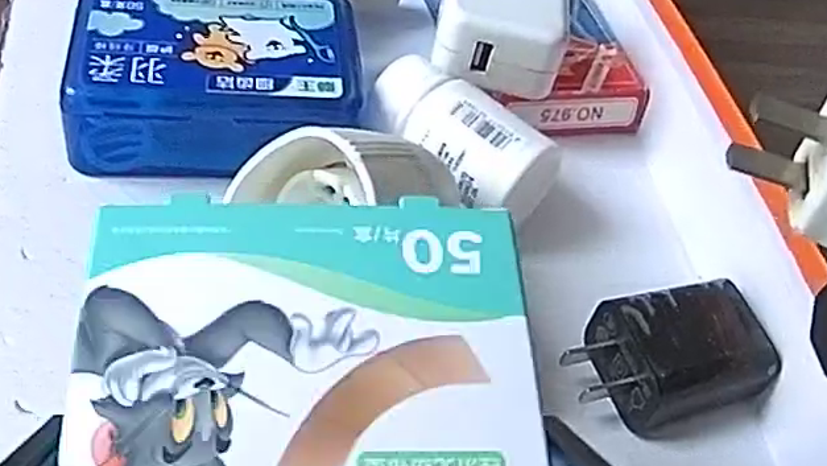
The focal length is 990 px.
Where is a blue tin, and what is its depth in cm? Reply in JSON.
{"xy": [207, 85], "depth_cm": 28.2}
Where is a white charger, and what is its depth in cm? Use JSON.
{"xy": [497, 25], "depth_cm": 29.8}
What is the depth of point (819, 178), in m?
0.145
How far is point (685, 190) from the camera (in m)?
0.306
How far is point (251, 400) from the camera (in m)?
0.133
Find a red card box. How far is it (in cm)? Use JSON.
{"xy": [590, 98], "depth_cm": 32.4}
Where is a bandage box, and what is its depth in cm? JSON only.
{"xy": [306, 461], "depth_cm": 12.7}
